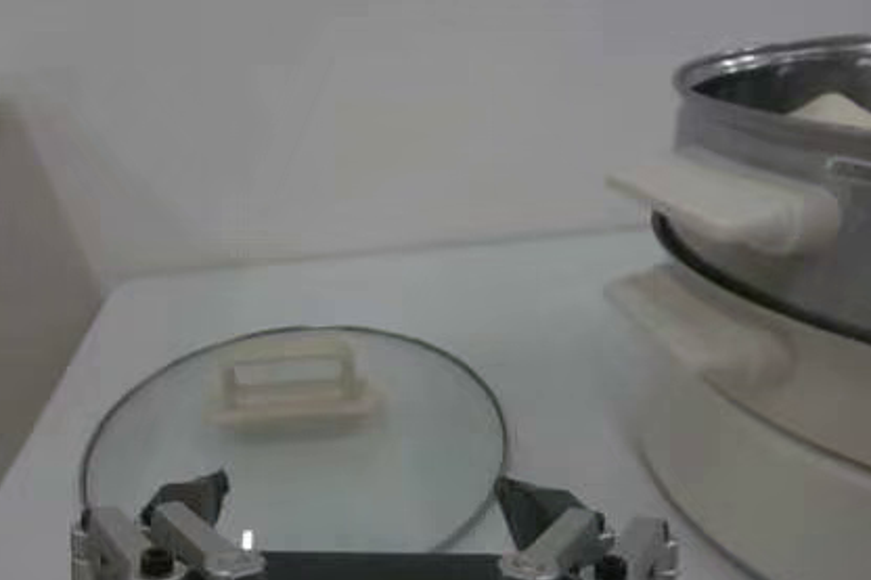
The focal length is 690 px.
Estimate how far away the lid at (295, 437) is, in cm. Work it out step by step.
True size: about 28.3 cm
Opposite edges: (95, 435), (508, 441)
Apparent size = sqrt((508 - 95)^2 + (441 - 435)^2) = 413 px
Depth = focal length * true size / apparent size = 690 * 28.3 / 413 = 47.3 cm
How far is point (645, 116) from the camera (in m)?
0.67
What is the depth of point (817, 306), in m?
0.26
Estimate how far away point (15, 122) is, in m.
0.65
